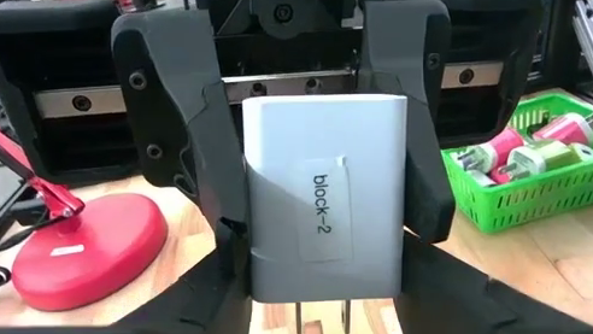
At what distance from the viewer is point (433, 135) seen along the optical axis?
8.8 cm

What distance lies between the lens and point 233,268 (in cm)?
7.9

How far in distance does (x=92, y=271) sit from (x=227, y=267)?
31.6 cm

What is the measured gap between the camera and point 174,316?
0.196 feet

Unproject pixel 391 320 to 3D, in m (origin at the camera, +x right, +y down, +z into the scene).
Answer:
(0.066, 0.107, 0.271)

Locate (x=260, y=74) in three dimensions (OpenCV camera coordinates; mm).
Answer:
(-13, -33, 140)

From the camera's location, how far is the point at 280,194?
82mm

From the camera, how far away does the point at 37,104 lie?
12.4cm

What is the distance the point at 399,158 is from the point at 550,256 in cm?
27.9

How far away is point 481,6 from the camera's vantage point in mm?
131

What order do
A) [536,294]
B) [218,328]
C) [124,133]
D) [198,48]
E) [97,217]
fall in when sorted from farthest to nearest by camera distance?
[97,217]
[536,294]
[124,133]
[198,48]
[218,328]

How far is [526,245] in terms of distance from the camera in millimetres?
306

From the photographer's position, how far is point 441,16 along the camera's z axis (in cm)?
11.8

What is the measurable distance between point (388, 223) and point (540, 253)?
273 mm

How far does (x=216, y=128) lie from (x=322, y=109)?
0.028 meters

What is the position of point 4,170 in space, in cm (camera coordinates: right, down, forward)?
(-212.5, 2.7, 276.7)

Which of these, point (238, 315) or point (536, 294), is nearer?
point (238, 315)

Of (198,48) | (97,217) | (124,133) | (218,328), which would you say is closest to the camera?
(218,328)

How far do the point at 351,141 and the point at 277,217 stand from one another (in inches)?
0.88

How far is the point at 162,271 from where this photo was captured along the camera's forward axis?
0.357 meters

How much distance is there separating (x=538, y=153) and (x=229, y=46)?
266mm

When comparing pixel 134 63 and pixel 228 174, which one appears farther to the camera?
pixel 134 63

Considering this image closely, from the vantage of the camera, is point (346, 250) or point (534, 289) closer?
point (346, 250)
